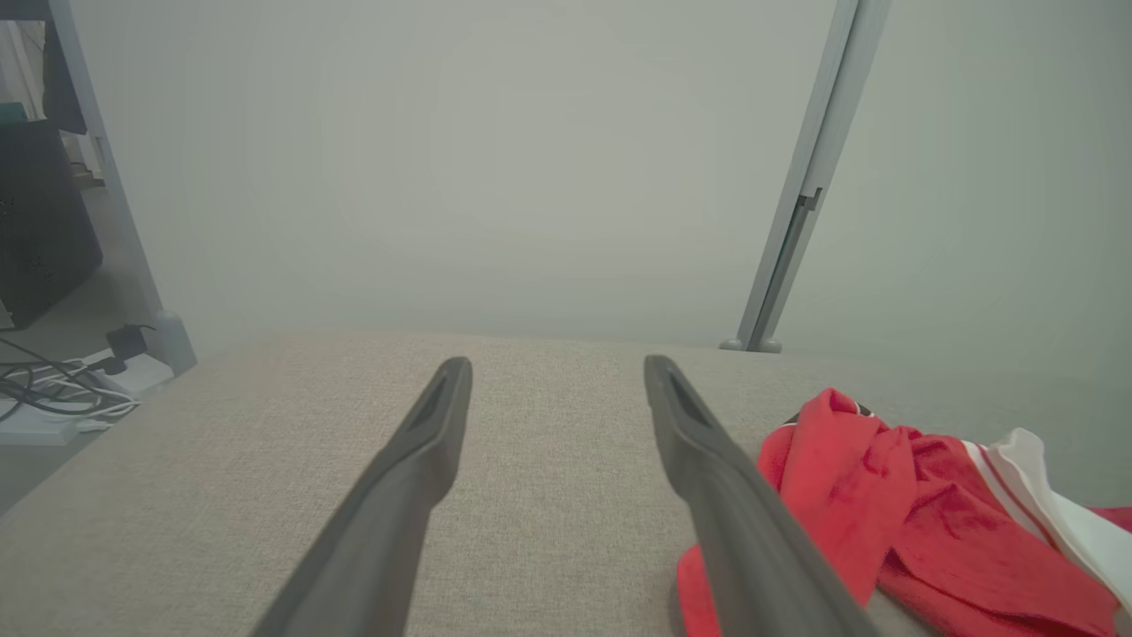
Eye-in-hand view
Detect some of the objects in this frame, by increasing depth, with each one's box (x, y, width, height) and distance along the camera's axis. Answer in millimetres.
red cloth: [677, 388, 441, 249], 218 mm
white power strip: [82, 349, 92, 52], 910 mm
black power adapter: [92, 324, 64, 51], 943 mm

